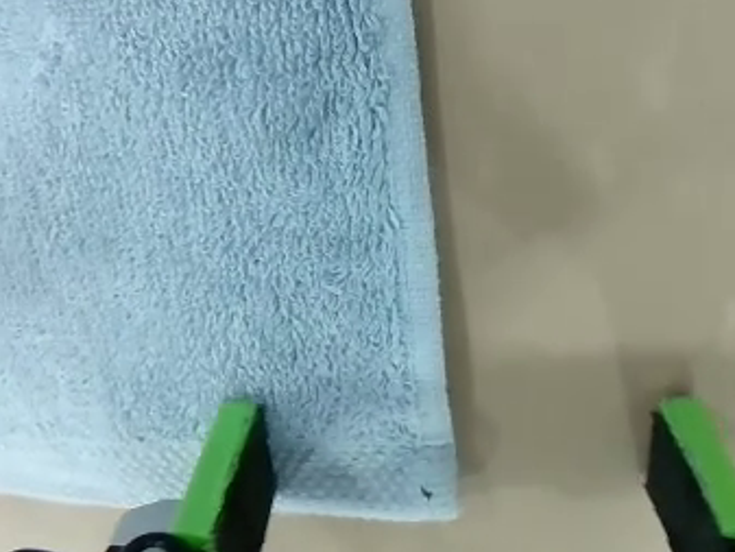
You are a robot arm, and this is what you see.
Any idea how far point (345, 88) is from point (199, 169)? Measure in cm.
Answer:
around 3.0 centimetres
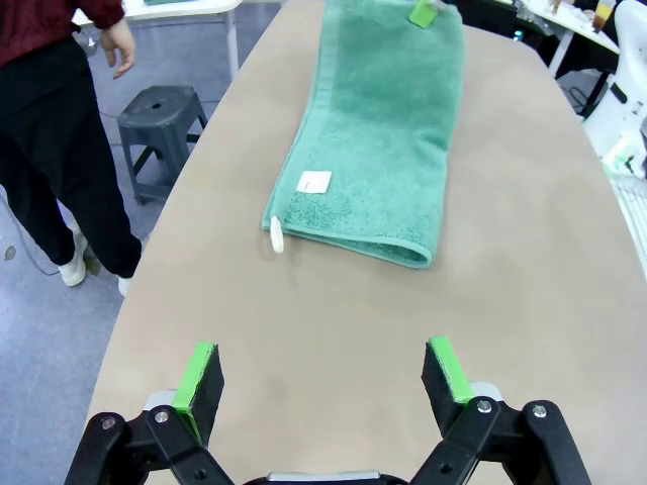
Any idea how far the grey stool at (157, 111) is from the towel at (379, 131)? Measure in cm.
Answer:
around 106.6 centimetres
